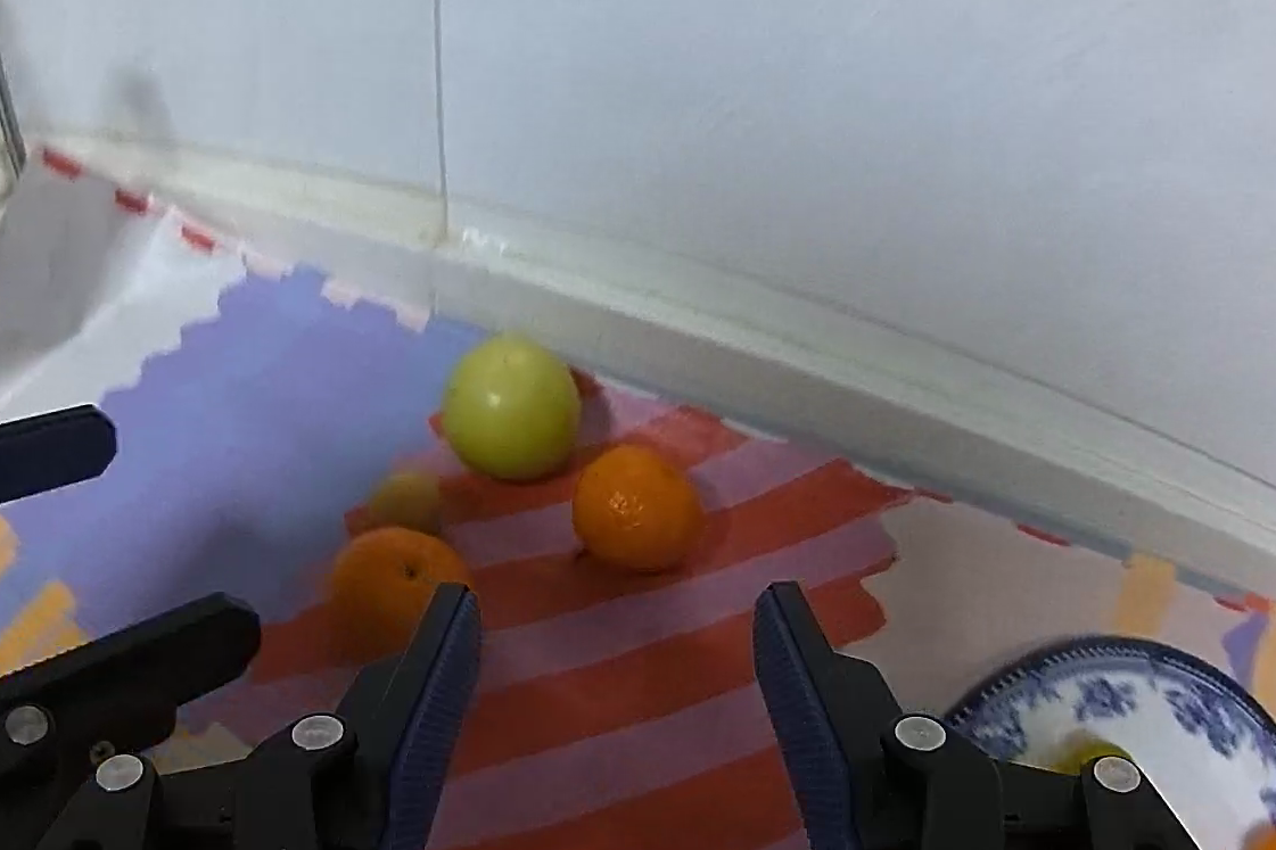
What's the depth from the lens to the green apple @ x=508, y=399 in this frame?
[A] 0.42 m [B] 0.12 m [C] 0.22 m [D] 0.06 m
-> [C] 0.22 m
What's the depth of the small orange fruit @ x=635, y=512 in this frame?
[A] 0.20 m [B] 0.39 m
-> [A] 0.20 m
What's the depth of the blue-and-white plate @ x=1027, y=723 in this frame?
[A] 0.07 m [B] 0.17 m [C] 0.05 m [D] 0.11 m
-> [B] 0.17 m
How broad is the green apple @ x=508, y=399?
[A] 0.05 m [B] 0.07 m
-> [A] 0.05 m
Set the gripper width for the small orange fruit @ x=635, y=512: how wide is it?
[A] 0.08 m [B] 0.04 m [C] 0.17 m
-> [B] 0.04 m
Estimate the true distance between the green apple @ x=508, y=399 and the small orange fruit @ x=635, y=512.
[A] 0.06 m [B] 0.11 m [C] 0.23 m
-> [A] 0.06 m
